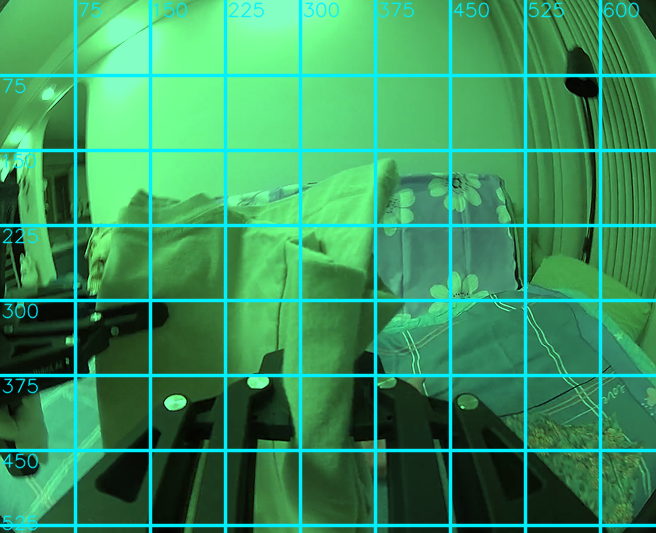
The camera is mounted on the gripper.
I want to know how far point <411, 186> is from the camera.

1.019 m

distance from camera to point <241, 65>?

1.059 m

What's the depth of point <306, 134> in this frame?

1.127 m

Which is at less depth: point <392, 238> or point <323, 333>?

point <323, 333>

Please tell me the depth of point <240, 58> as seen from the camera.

1.048 m

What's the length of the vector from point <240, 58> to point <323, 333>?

1.548 m

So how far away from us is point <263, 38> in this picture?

1.011 m

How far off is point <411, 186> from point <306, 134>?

0.529 m

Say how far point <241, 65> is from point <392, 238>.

1.169 m

